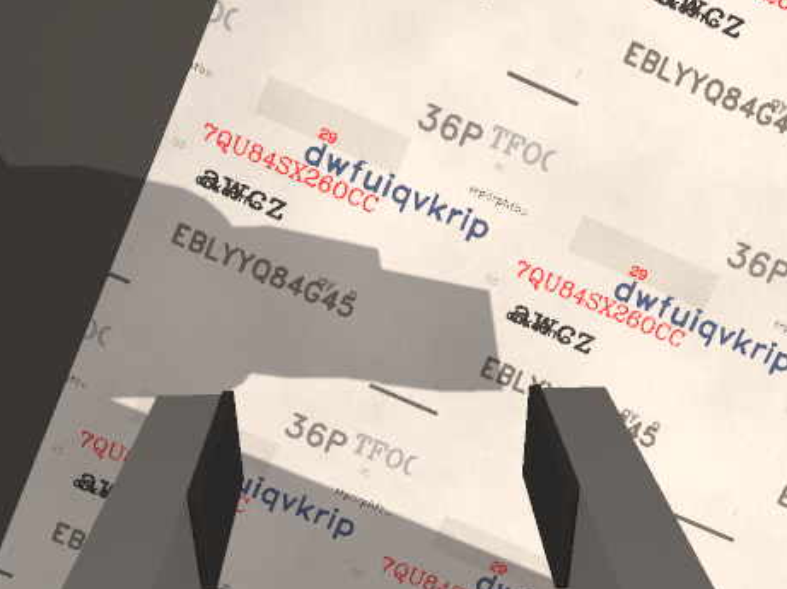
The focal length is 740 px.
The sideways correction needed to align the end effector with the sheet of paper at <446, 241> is 15 millimeters right.
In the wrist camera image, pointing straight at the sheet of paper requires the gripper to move up.
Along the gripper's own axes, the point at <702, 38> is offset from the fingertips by 72 millimeters right, 68 millimeters up and 53 millimeters forward.
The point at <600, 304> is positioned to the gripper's right.
